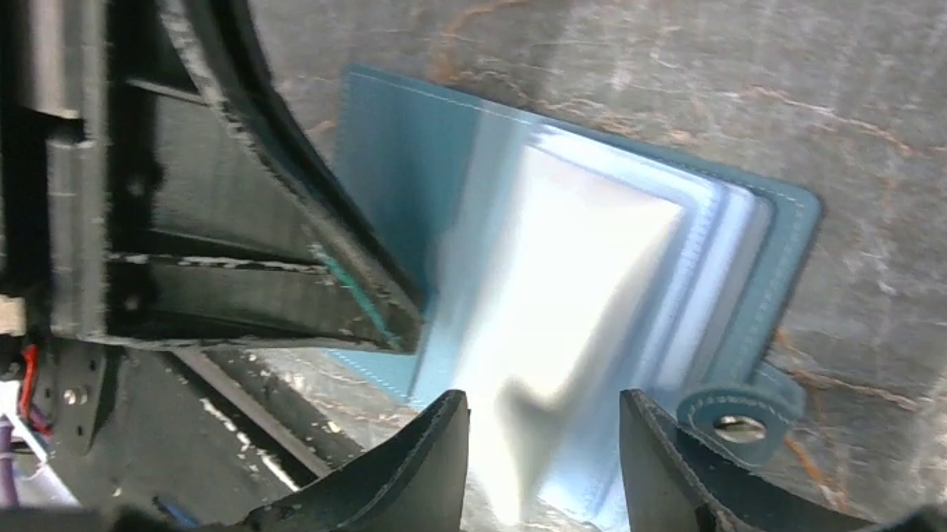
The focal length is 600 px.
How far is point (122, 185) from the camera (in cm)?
12.8
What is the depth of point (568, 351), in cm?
17.2
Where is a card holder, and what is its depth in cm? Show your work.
Location: (451, 159)
Edges: (499, 513), (603, 135)
Size in the image = sqrt((603 - 499)**2 + (513 - 135)**2) = 392 px
Actual size ~ 12.0 cm
Depth = focal length * actual size / size in the image = 600 * 12.0 / 392 = 18.4 cm
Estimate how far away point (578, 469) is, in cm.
17.6
